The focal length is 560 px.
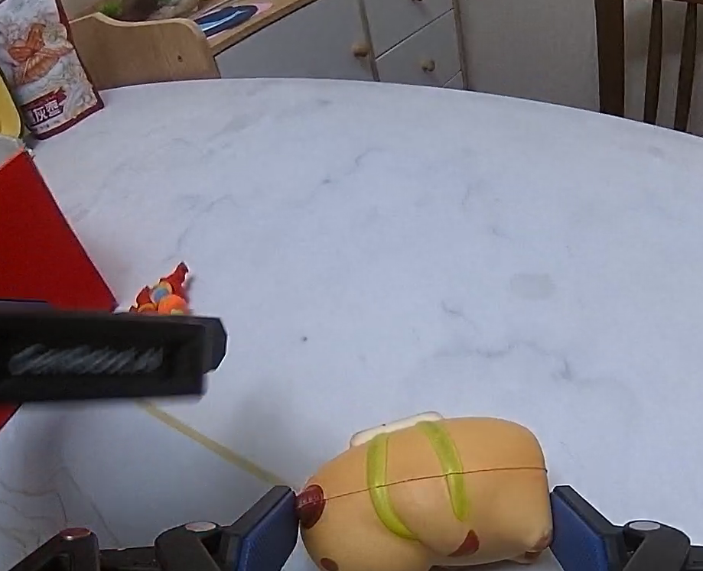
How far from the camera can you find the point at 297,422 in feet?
0.730

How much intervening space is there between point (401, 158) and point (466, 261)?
108 millimetres

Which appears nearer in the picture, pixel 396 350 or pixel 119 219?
pixel 396 350

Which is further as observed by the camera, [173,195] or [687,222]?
[173,195]

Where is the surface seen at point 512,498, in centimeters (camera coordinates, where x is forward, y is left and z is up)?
(11.3, -3.4, -4.5)

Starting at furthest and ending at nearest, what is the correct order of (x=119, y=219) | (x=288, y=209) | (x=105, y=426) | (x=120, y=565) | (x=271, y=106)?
(x=271, y=106), (x=119, y=219), (x=288, y=209), (x=105, y=426), (x=120, y=565)

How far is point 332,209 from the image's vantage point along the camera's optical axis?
0.323m

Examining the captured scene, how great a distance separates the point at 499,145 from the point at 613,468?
21.7 cm

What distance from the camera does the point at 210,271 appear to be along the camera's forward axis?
1.020ft

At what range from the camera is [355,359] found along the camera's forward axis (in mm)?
239

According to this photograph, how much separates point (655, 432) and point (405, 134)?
252mm

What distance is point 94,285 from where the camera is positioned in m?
0.290

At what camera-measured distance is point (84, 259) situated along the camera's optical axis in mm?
281

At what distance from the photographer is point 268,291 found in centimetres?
28.5

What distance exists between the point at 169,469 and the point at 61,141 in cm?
49.7

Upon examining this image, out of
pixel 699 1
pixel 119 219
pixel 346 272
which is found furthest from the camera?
pixel 699 1

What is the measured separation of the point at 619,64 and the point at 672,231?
0.661 m

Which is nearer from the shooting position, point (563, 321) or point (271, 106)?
point (563, 321)

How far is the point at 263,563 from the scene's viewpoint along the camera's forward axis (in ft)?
0.335

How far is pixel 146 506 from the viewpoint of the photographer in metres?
0.208

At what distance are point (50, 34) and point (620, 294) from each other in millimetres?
609

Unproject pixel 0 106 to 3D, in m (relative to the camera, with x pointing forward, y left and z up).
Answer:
(0.528, 0.391, 0.209)

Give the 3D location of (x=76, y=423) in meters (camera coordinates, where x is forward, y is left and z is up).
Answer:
(0.250, 0.135, -0.062)
